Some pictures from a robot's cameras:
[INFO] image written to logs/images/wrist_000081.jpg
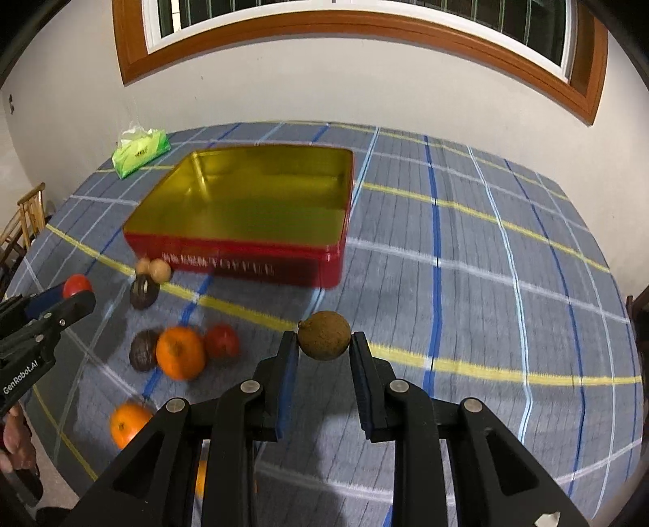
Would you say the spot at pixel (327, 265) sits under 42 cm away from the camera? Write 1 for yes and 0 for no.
1

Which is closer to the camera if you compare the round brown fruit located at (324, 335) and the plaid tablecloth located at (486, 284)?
The round brown fruit.

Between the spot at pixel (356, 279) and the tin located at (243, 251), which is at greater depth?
The spot at pixel (356, 279).

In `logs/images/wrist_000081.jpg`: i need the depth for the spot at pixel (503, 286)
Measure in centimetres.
21.9 cm.

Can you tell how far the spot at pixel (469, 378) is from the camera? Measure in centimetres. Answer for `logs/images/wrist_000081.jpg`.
16.4 cm.

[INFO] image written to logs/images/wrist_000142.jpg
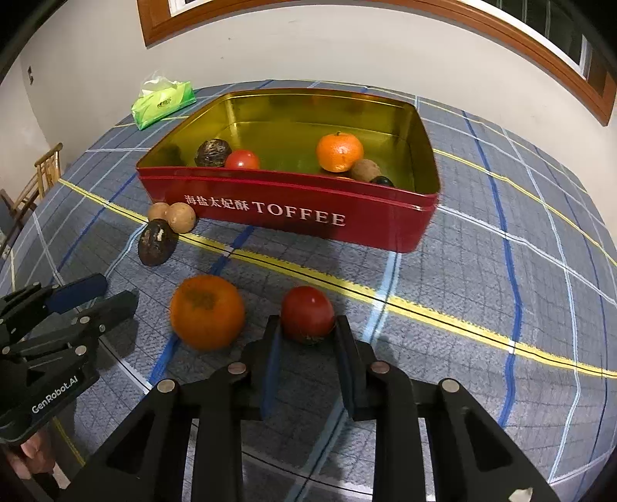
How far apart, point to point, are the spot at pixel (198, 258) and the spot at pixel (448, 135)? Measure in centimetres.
35.1 cm.

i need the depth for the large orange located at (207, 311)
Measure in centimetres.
10.4 cm.

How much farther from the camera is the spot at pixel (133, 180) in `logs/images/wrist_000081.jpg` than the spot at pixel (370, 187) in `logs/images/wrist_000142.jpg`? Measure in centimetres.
24.6 cm.

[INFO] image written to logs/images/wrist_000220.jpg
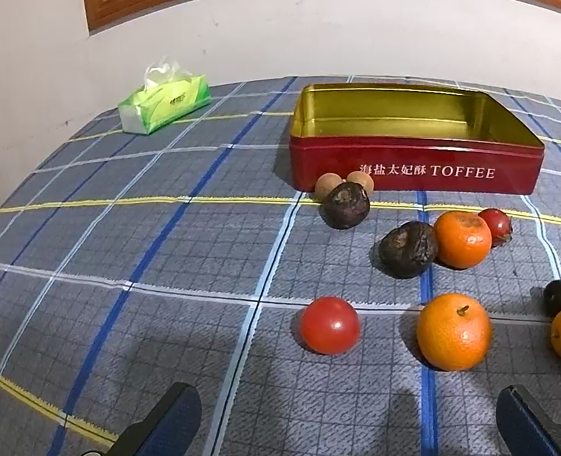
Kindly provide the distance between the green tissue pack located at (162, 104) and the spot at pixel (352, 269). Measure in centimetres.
42.5 cm.

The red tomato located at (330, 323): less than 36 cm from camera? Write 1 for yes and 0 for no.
1

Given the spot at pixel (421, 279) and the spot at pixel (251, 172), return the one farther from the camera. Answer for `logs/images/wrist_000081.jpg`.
The spot at pixel (251, 172).

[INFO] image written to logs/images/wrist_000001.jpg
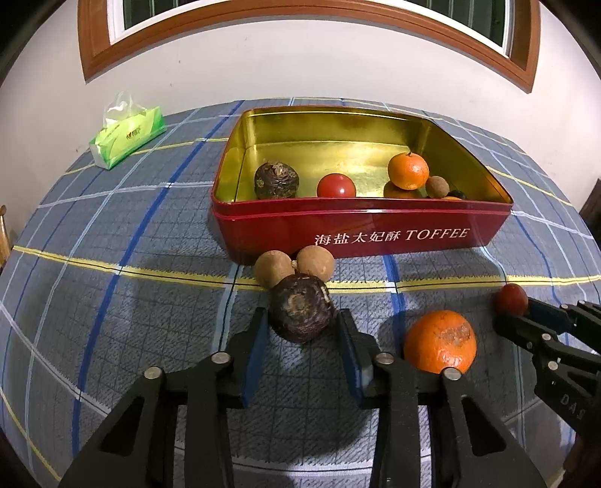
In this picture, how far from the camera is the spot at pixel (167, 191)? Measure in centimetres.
20.7 cm.

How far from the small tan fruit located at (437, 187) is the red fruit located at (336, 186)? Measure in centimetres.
10.4 cm.

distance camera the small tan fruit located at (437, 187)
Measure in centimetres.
18.4 cm.

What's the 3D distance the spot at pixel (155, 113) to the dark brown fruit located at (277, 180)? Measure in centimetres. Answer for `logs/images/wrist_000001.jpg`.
32.2 cm.

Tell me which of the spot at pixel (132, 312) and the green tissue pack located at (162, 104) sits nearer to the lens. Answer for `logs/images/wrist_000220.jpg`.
The spot at pixel (132, 312).

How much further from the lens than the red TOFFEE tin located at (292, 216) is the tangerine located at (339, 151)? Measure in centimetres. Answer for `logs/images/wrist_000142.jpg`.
2.5 cm.

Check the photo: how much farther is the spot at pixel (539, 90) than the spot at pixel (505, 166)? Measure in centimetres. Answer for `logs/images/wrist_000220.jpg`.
37.3 cm.

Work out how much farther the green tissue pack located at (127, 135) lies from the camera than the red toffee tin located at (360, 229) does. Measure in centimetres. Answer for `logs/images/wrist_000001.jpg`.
12.5 cm.

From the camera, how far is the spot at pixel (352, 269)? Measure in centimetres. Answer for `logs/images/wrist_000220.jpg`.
22.7 cm.

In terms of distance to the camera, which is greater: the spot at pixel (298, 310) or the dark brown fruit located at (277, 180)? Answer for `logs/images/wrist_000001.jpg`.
The dark brown fruit located at (277, 180).

